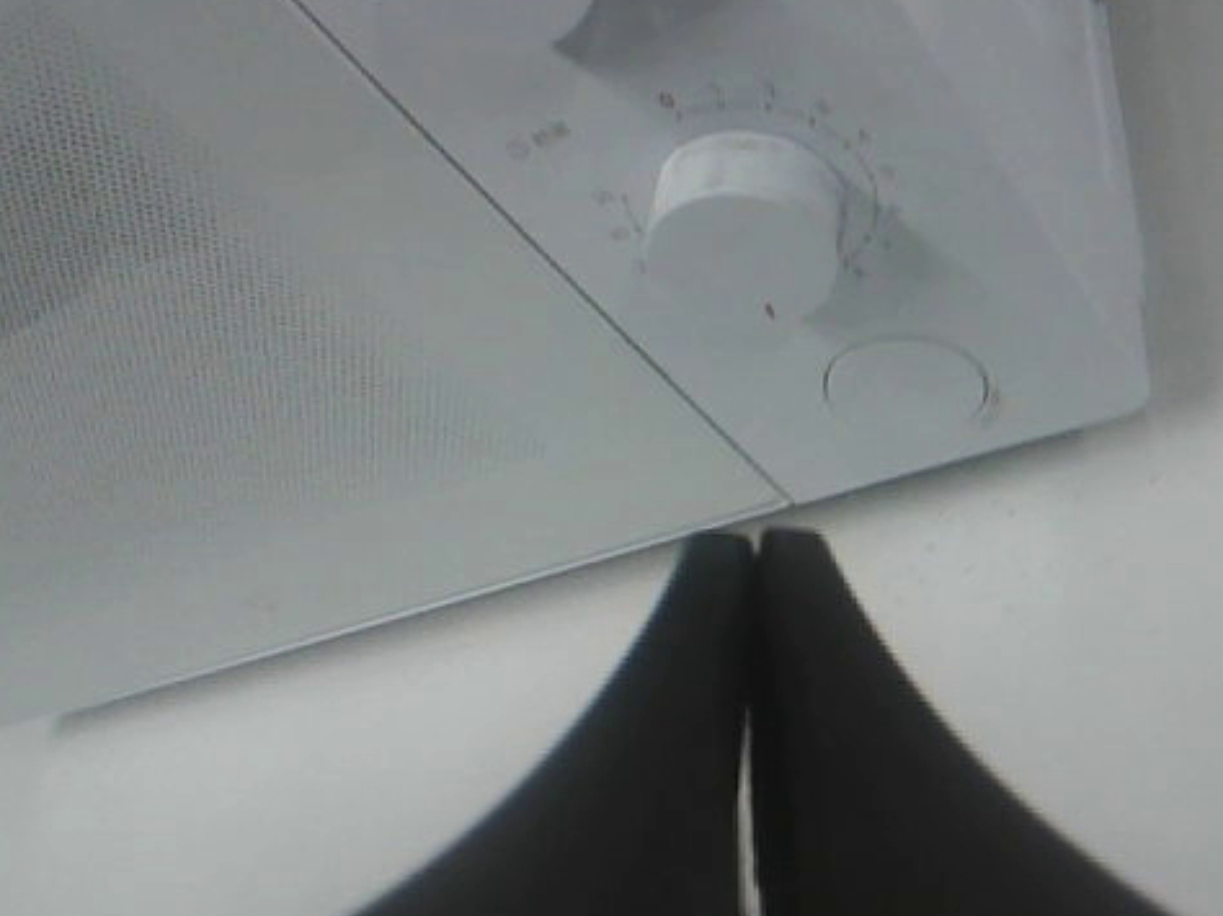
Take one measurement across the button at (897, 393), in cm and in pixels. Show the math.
Actual size ~ 3.7 cm
Edges: (824, 393), (992, 393)
Apparent size = 992 - 824 = 168 px
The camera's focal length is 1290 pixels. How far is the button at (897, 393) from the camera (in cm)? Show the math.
Distance = focal length * actual size / apparent size = 1290 * 3.7 / 168 = 28.4 cm
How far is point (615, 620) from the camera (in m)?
0.357
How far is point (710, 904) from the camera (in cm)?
6.4
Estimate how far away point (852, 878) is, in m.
0.070
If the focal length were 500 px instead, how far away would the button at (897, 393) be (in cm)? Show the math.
Distance = focal length * actual size / apparent size = 500 * 3.7 / 168 = 11.0 cm
